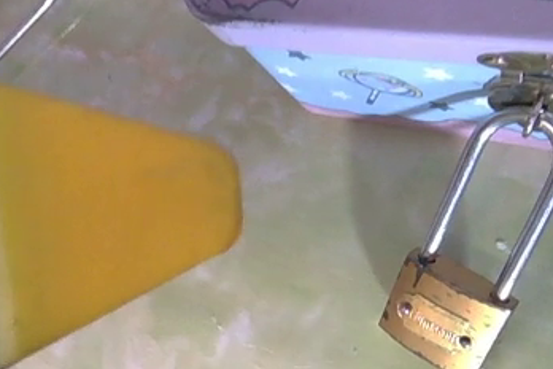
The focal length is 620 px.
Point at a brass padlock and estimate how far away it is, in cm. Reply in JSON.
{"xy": [444, 312], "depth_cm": 16.6}
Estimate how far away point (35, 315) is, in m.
0.073
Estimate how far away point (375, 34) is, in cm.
13.2
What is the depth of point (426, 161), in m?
0.194
